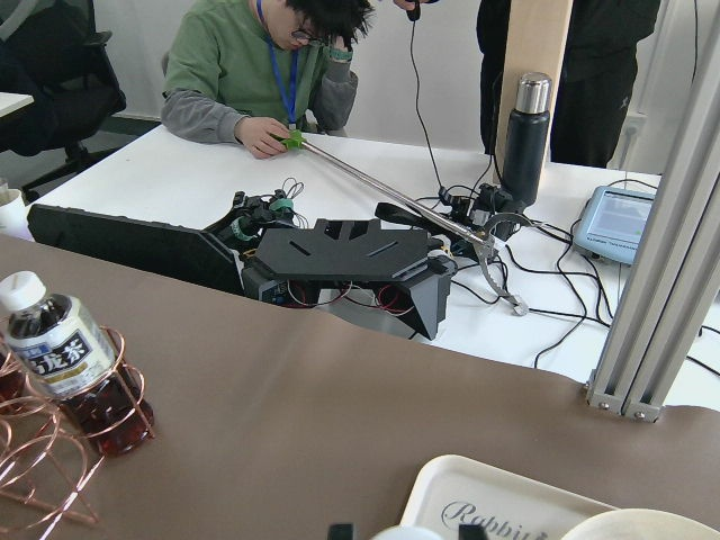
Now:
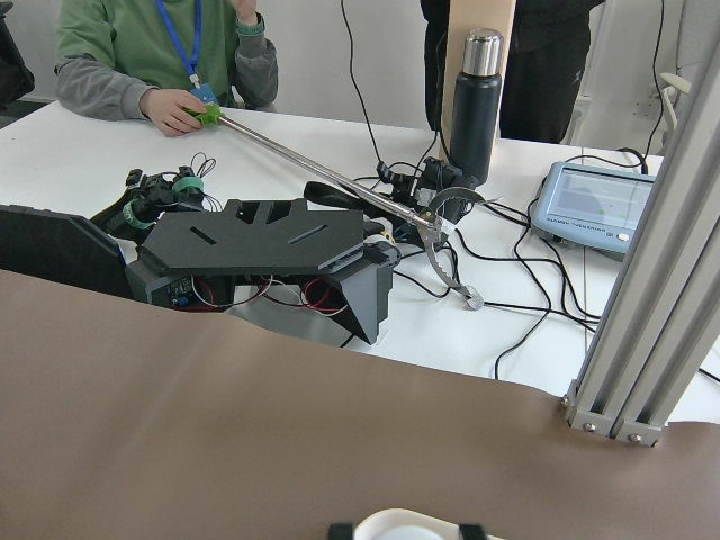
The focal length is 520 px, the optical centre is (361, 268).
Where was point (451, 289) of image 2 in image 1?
[501, 298]
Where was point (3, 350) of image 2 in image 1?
[157, 332]
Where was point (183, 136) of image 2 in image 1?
[270, 158]
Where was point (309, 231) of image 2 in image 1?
[384, 246]
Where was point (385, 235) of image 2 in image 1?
[444, 250]
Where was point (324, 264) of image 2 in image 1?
[397, 274]
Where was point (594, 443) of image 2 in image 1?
[608, 418]
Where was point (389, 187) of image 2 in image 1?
[449, 208]
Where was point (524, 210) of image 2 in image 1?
[568, 230]
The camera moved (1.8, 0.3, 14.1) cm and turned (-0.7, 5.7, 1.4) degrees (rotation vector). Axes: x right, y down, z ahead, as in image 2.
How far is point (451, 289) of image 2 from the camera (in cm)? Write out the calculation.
In image 1: (501, 298)
Lens distortion: small
Corrected for the turn = (501, 298) rotated by (0.7, -5.7, -1.4) degrees = (447, 288)
Parallax in x = 447 - 451 = -4 px, too small to triangulate
Estimated depth: about 69.8 cm
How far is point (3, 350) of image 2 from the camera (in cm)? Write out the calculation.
In image 1: (157, 332)
Lens distortion: small
Corrected for the turn = (157, 332) rotated by (0.7, -5.7, -1.4) degrees = (97, 334)
Parallax in x = 97 - 3 = 94 px
Pixels from centre = 97 - 361 = -264 px
Depth = (focal length * move right - pixels from centre * move ahead) / parallax = (520 * 1.8 - (-264) * 14.1) / 94 = (936 - (-3722.4)) / 94 = 4658.4 / 94 = 49.6 cm
